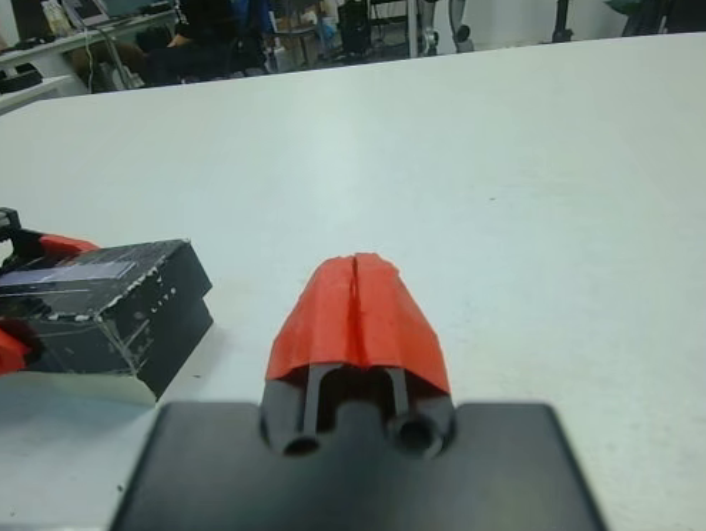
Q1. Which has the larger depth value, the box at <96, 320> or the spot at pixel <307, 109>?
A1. spot at pixel <307, 109>

